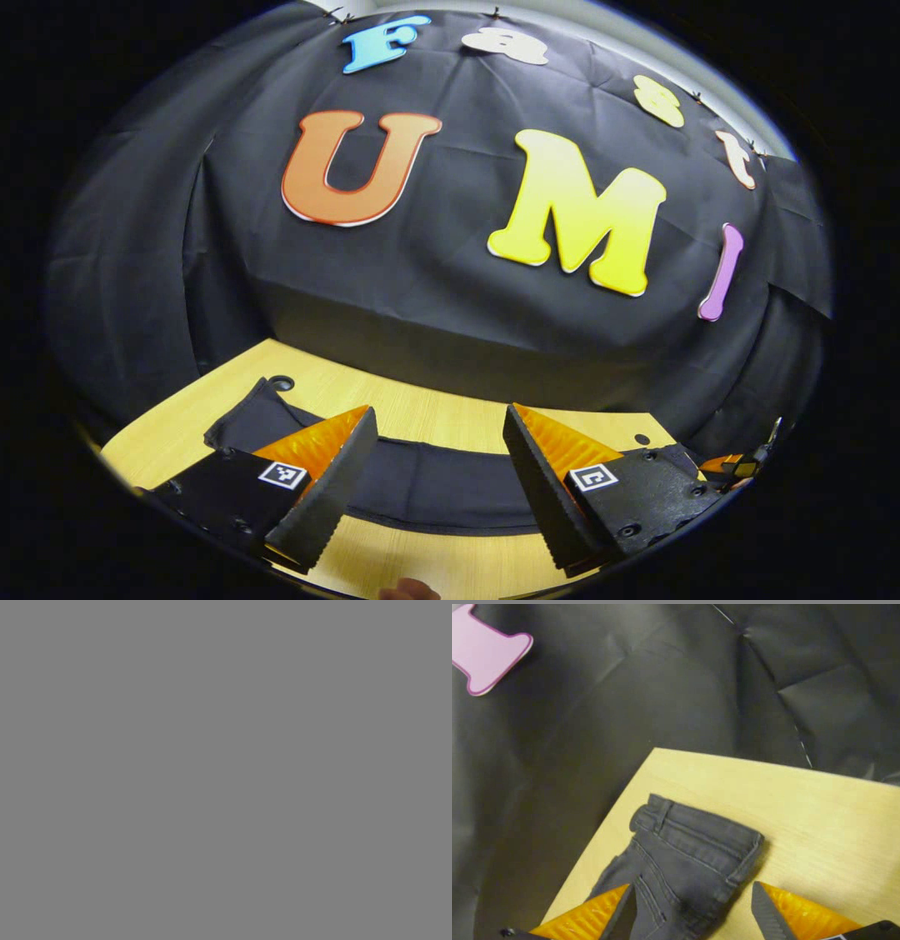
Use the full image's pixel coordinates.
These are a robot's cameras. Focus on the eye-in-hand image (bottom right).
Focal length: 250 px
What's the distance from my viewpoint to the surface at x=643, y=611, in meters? From where the picture was taken, the surface at x=643, y=611 is about 0.434 m away.
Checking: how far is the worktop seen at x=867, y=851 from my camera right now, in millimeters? Along the camera's viewing axis, the worktop seen at x=867, y=851 is 109 mm out.
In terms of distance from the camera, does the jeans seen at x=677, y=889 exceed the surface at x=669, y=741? Nope
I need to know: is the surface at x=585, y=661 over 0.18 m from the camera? Yep
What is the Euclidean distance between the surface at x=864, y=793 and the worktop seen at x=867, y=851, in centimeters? The estimated distance from the worktop seen at x=867, y=851 to the surface at x=864, y=793 is 5.2 cm.
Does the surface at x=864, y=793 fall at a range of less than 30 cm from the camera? Yep
